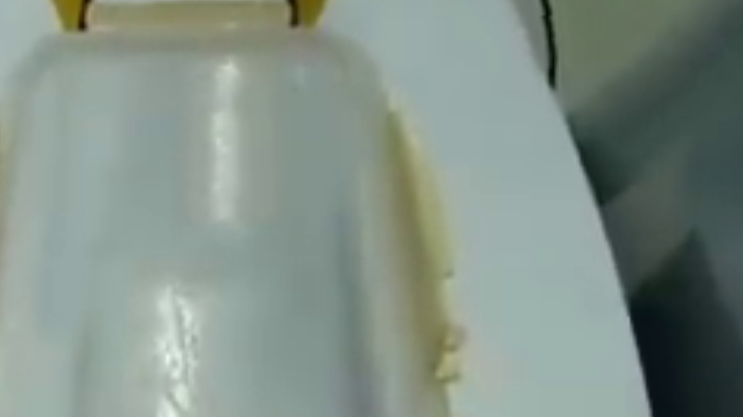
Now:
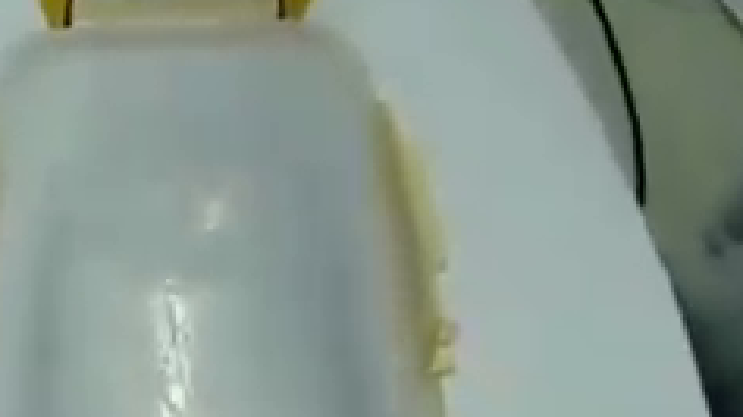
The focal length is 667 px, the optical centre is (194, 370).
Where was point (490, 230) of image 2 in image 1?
[406, 74]
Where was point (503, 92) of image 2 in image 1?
out of view
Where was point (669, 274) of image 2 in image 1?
[562, 113]
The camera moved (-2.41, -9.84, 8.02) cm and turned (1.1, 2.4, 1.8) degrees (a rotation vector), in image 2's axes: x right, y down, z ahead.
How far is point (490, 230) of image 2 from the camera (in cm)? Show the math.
Match in image 1: (406, 74)
Lens distortion: too large to triangulate
Depth by eye ≈ 24.3 cm
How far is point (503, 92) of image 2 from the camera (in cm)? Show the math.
Match in image 1: out of view, so can't triangulate
Depth by eye ≈ 27.7 cm
